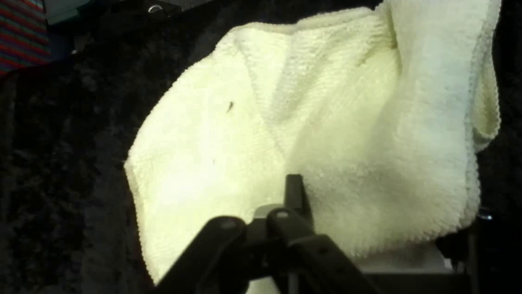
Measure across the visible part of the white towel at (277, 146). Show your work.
Actual size ≈ 19.4 cm
Opposite edges: (127, 177), (497, 101)
Apparent size = √((497 - 127)² + (177 - 101)²) = 378 px
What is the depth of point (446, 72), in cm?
13.2
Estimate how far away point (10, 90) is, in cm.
24.0
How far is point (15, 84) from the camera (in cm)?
24.0
